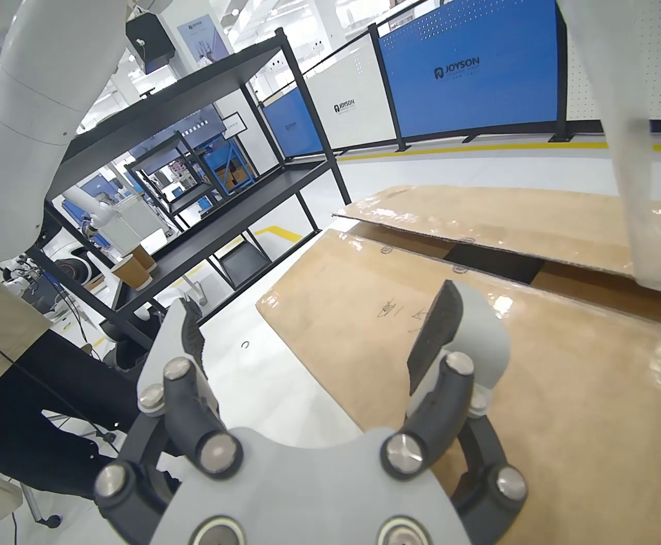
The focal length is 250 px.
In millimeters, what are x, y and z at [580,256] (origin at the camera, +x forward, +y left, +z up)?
(132, -146, 10)

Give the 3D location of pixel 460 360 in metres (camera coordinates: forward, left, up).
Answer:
(0.074, -0.041, -0.026)

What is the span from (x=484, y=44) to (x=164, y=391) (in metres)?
2.27

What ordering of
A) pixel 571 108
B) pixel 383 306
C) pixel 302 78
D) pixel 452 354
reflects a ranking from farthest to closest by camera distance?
pixel 571 108, pixel 302 78, pixel 383 306, pixel 452 354

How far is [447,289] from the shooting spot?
0.09m

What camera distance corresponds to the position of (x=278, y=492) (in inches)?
2.07

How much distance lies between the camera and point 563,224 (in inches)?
6.27

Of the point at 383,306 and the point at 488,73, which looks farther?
the point at 488,73

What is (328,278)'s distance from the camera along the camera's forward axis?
0.23m

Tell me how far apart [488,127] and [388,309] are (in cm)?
226.1

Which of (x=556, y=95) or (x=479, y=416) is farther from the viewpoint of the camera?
(x=556, y=95)

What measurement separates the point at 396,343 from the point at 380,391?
0.03 metres

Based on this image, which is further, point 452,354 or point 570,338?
point 570,338

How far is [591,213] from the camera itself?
0.16 m

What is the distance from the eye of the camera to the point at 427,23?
5.094ft

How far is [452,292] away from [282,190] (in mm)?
716

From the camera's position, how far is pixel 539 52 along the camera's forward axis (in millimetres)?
1260

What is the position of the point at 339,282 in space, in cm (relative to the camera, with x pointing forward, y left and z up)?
(21.9, -1.4, -0.9)

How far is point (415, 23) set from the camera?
1.60 meters

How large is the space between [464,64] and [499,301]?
2.22 meters

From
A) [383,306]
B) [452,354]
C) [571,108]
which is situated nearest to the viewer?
[452,354]

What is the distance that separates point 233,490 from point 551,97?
2243mm

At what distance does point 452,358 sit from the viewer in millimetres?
74
